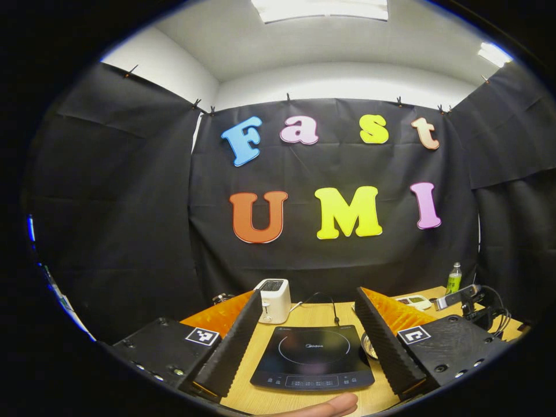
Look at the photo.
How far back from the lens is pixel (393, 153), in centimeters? It's about 91.9 cm away.
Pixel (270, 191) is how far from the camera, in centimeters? Its depth is about 99.9 cm.
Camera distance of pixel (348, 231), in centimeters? I'd say 89.4 cm.
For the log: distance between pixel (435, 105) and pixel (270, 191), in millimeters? I'd say 1642 mm.
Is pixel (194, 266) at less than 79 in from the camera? yes
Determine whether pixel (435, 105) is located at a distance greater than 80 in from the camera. no
